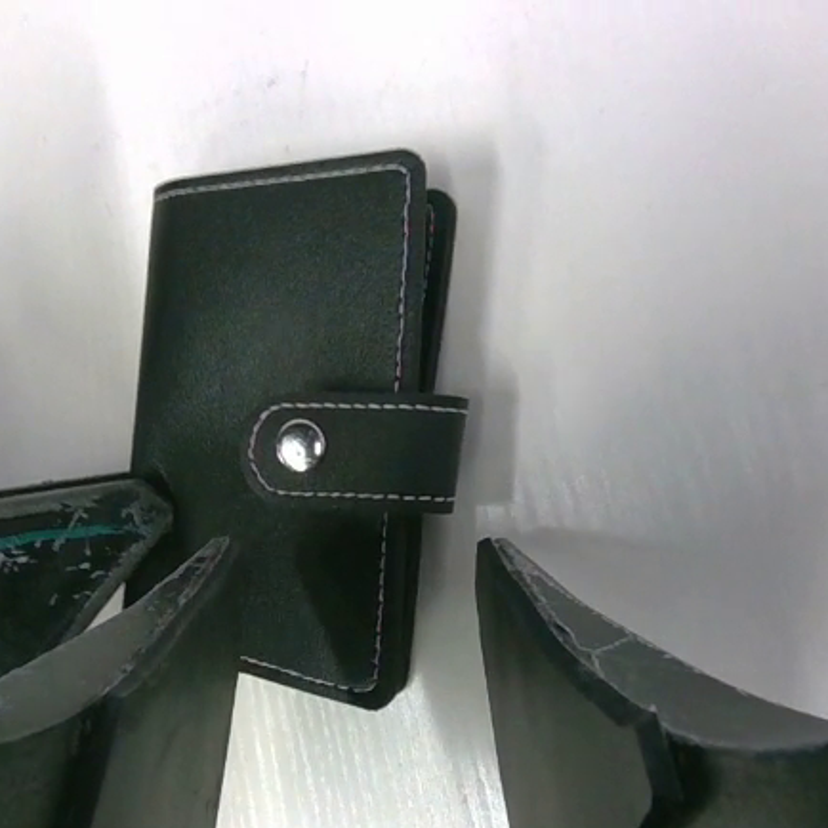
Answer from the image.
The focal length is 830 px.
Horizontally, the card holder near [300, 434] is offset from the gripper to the left.
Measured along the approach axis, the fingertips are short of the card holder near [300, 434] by 0.7 inches.
